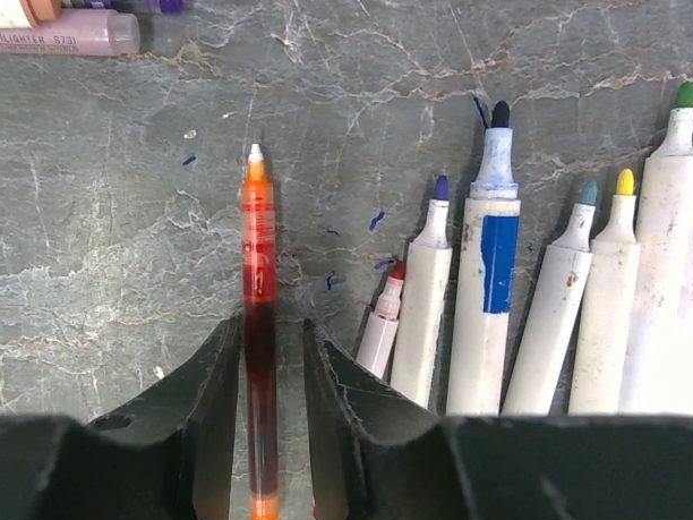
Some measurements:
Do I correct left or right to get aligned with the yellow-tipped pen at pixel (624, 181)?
right
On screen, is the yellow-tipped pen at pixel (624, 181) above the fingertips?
yes
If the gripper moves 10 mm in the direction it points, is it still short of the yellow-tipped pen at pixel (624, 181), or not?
yes
